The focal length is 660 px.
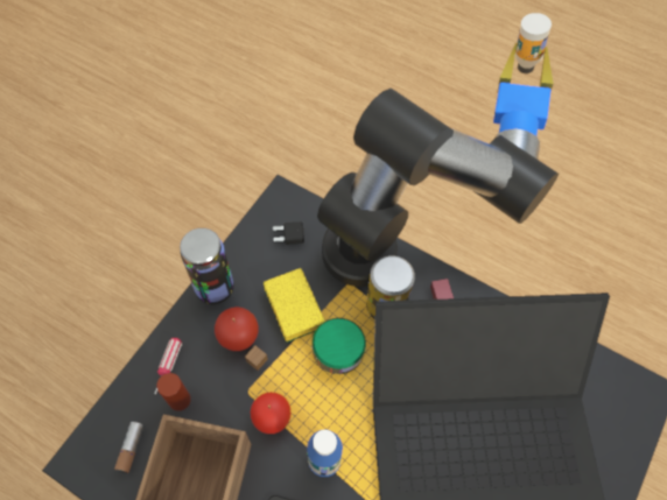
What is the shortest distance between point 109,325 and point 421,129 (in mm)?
1389

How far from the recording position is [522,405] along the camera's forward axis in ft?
3.29

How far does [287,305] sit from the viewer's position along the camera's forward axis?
3.468 ft

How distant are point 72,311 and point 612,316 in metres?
1.64

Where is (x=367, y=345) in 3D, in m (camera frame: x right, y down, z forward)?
(0.055, 0.154, 1.058)

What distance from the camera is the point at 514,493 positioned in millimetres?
942

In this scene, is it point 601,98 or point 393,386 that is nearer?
point 393,386

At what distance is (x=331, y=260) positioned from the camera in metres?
1.09

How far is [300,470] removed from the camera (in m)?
0.97

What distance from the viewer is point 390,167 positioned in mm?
929

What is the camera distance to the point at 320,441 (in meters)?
0.86

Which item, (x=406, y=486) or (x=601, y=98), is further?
(x=601, y=98)

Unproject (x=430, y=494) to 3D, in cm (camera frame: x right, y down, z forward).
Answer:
(13.9, 35.1, 94.0)

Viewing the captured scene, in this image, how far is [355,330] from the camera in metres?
1.03

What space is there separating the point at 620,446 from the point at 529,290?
107.4cm

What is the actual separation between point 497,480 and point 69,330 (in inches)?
56.57

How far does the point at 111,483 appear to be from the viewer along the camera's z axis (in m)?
0.95

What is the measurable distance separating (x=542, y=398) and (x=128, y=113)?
1.85 meters

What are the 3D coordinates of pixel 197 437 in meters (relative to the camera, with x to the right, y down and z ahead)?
(-0.204, 0.282, 0.984)

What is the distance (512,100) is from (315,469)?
0.66 m
